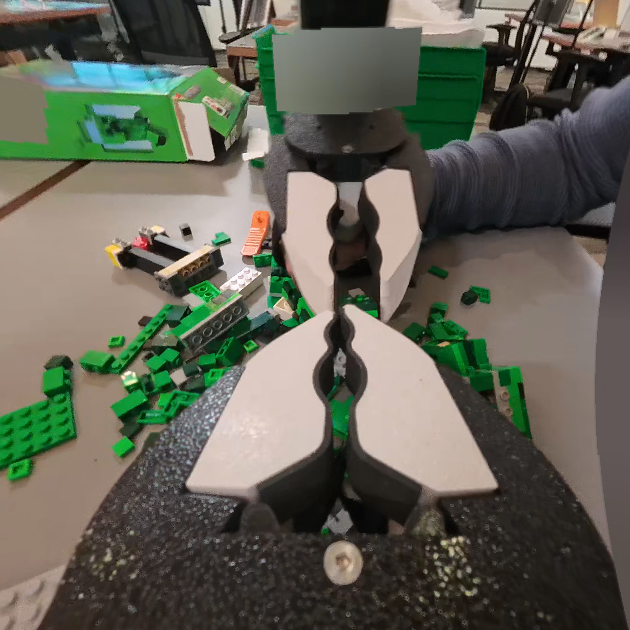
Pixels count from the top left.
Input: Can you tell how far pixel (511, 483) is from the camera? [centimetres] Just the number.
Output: 6.0
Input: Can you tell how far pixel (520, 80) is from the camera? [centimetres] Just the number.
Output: 332.6
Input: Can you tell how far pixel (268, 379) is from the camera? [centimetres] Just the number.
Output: 9.0
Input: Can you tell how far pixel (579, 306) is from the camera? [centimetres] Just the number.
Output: 25.2
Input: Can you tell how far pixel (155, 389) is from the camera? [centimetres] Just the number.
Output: 19.7
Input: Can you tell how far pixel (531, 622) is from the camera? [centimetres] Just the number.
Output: 3.9
